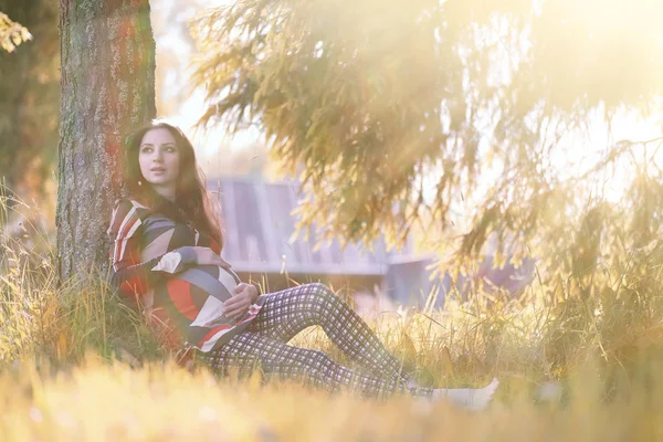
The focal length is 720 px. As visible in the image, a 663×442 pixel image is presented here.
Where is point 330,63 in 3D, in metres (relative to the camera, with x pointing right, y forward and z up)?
(0.00, 4.55, 1.00)

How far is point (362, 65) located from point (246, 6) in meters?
1.01

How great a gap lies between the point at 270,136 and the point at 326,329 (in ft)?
8.09

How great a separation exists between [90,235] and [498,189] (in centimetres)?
265

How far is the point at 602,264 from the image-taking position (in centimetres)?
375

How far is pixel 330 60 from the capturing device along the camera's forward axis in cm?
456

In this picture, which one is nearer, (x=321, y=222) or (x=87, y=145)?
(x=87, y=145)

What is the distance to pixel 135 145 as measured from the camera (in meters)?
3.36

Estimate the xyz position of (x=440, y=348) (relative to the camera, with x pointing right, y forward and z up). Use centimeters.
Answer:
(54, 355, -63)

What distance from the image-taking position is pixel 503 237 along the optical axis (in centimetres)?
489

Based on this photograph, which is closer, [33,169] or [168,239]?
[168,239]

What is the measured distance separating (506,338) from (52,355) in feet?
6.82

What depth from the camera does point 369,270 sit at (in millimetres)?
14469

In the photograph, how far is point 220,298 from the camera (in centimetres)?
296

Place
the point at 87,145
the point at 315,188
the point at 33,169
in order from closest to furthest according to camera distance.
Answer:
the point at 87,145 < the point at 315,188 < the point at 33,169

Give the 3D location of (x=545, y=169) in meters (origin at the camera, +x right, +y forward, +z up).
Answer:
(1.36, 4.57, 0.33)

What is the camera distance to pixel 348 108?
4.74m

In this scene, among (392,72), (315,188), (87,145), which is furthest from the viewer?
(315,188)

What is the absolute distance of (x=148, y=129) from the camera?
10.9 feet

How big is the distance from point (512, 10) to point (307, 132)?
1.52 meters

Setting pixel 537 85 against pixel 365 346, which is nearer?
pixel 365 346

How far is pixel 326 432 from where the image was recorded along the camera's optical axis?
4.43ft

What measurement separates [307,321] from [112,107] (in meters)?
1.51
